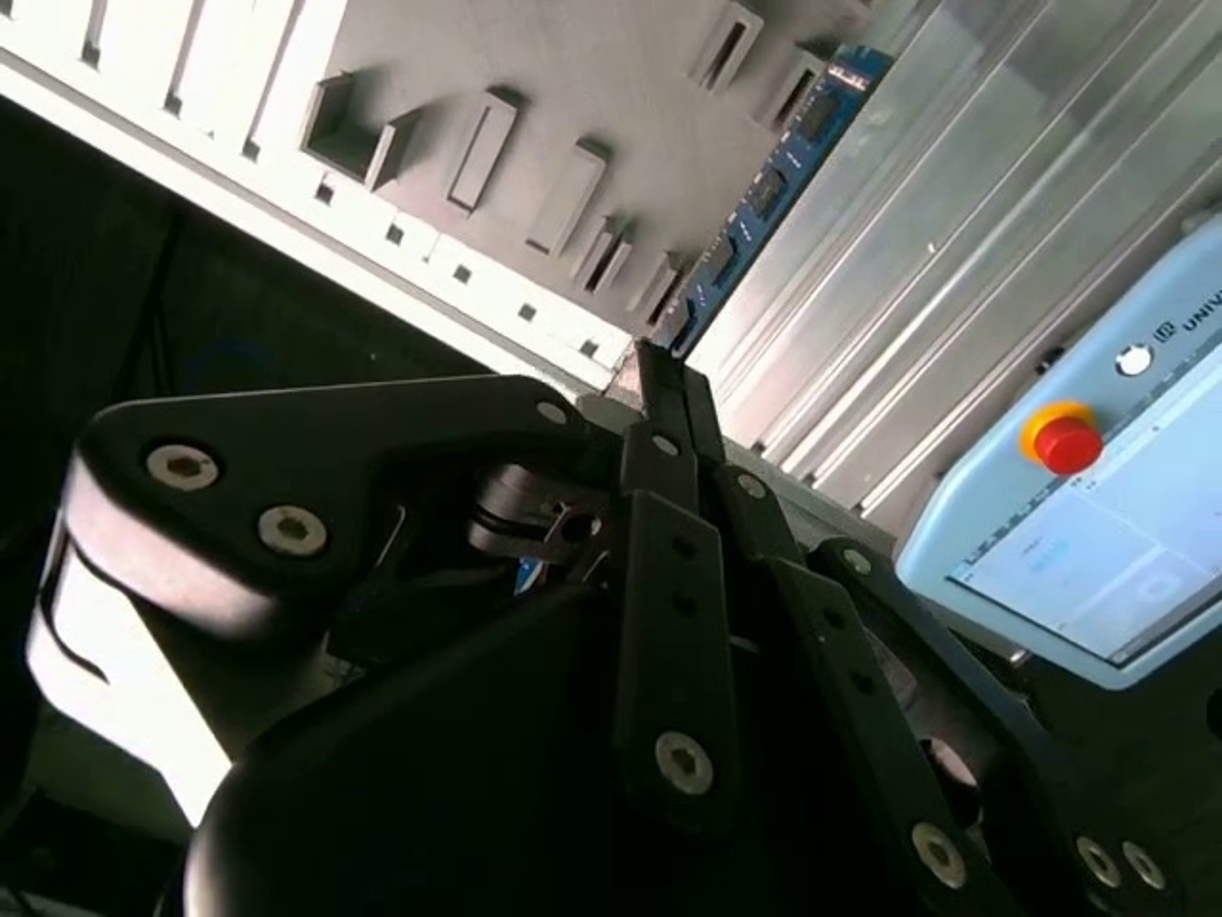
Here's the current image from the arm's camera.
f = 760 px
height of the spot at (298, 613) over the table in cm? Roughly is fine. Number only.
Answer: 34
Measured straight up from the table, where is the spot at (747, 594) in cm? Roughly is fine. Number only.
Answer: 31
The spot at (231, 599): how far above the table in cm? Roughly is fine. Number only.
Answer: 34
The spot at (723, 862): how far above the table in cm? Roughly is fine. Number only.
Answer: 35
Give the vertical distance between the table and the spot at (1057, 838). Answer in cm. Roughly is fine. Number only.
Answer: 34
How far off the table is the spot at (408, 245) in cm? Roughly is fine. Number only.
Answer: 0
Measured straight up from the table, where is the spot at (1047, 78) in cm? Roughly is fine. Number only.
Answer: 0
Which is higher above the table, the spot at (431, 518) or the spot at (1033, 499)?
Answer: spot at (431, 518)
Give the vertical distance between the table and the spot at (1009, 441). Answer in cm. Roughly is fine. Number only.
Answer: 4
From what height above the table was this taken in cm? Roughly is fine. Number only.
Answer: 39
